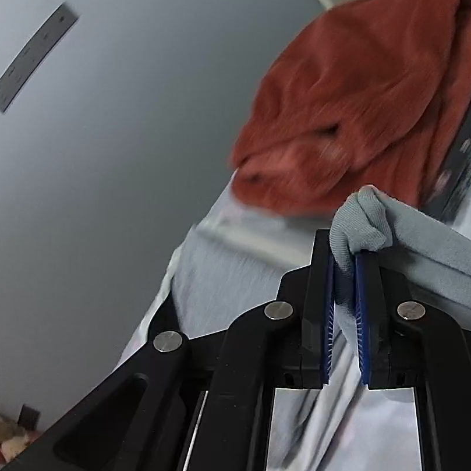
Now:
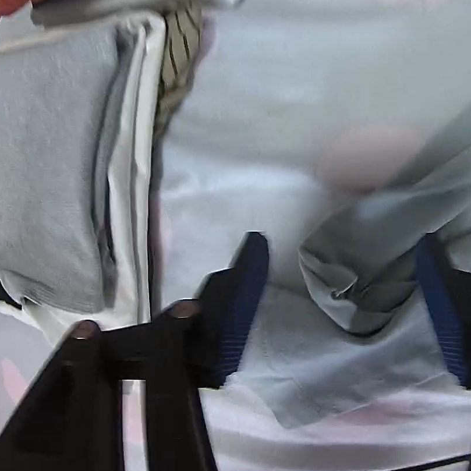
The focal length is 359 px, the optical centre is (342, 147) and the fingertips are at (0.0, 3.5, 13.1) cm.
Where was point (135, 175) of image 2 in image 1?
[339, 396]
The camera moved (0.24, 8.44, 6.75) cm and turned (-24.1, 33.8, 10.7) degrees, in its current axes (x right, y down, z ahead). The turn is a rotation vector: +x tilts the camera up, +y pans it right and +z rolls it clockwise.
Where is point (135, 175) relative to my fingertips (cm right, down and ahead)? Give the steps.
Match in image 1: (339, 396)
Lens distortion: too large to triangulate
Estimated depth ≈ 20.0 cm
Right of the camera ≈ -13.1 cm
Down from the camera ≈ 1.8 cm
Offset = (right, down, depth) - fingertips = (-13.1, 1.8, 20.0) - (0.0, 3.5, 13.1) = (-13.1, -1.7, 6.9) cm
Between the fingers? no
